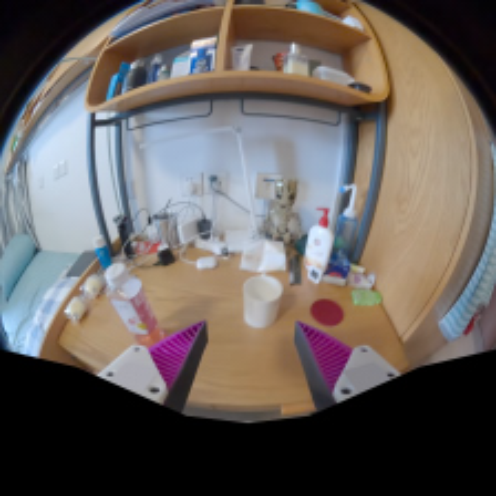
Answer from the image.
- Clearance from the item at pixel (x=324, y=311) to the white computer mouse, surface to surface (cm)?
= 29
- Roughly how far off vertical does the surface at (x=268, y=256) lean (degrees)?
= 23
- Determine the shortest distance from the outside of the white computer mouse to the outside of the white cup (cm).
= 18
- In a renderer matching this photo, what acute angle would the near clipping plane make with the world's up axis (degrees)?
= 32
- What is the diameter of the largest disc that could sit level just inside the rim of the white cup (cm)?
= 7
